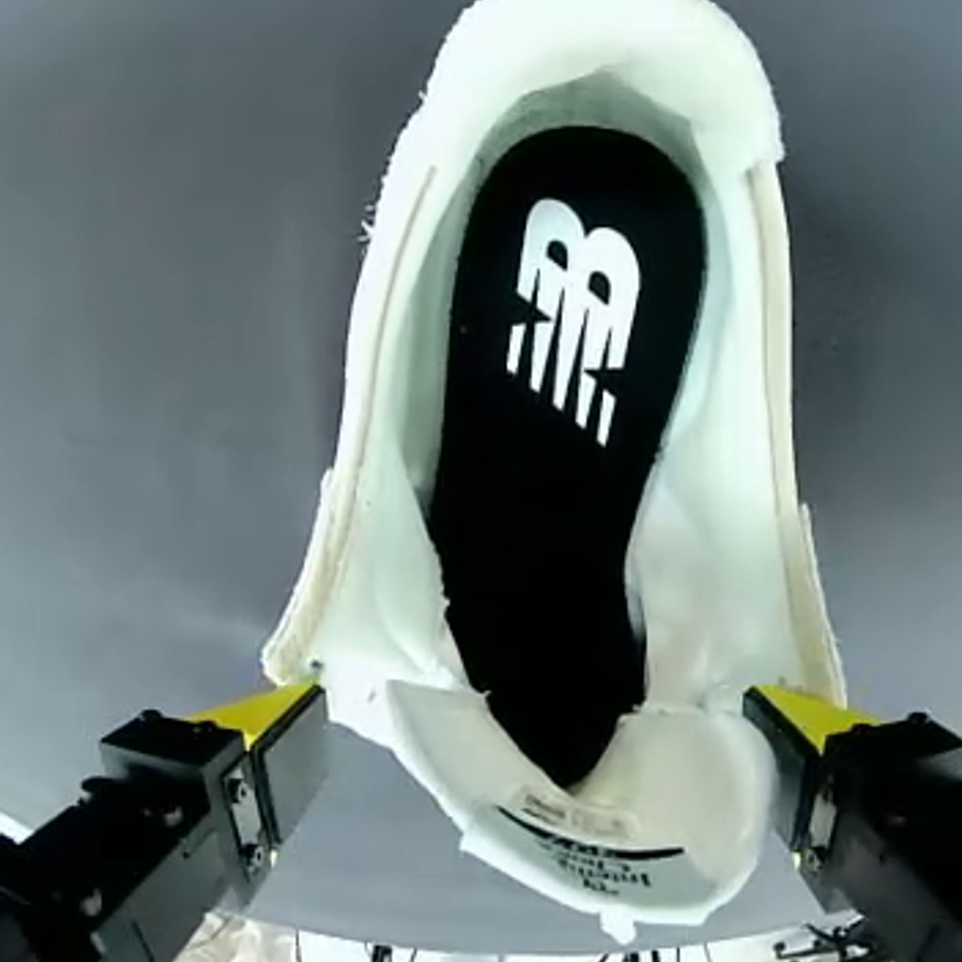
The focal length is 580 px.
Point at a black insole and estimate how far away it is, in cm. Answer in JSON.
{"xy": [565, 439], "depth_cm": 14.7}
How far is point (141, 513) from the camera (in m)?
0.195
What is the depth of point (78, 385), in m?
0.172
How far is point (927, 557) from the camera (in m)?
0.217
